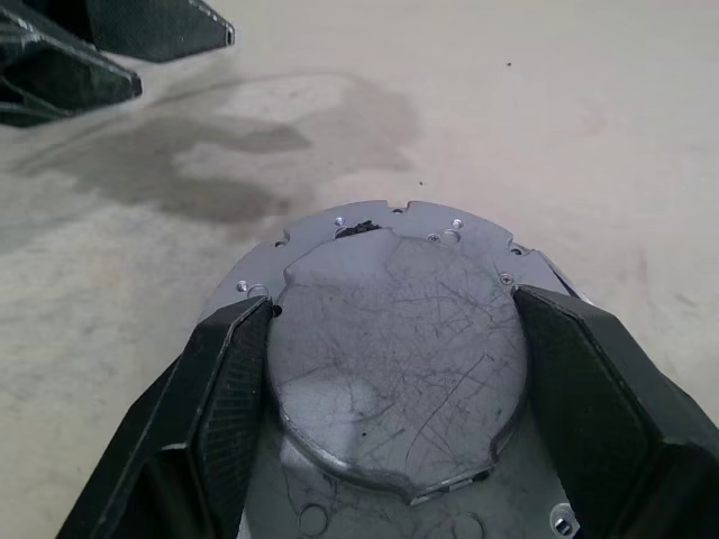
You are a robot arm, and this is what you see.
Give me the range from the camera to the scratched round lid at (396, 343). Give it in cm. Leave out the unit.

9.4

So how far away from us is point (223, 340) in this picture in cm? Leave out the unit.

7.6

Quick sanity check: point (291, 429) more than 5 centimetres out from the camera? Answer yes or no.

yes

Looking at this photo, what's the depth of point (424, 277) in cm? Leave out the unit.

10.5

Compute the depth difference, point (217, 111) minus point (372, 500). Give it in cm. Leave out the unit.

15.7

How far would I have to move to get from the scratched round lid at (396, 343) to point (223, 340) in a straight line in cm? Leave out the unit.

3.7

Is point (316, 304) nearer than 7.5 centimetres to the camera or not? Answer yes or no.

no

